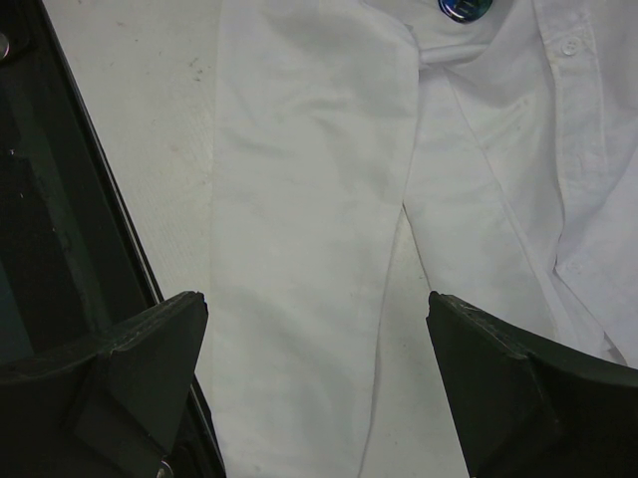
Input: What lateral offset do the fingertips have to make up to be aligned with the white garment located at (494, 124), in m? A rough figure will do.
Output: Looks like 0.14 metres right.
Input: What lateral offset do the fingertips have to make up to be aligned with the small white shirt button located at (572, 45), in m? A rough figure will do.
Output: Looks like 0.20 metres right.
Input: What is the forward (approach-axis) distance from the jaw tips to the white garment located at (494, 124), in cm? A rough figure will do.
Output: Approx. 18 centimetres.
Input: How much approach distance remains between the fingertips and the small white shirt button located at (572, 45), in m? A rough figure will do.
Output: The small white shirt button located at (572, 45) is 0.22 metres ahead.
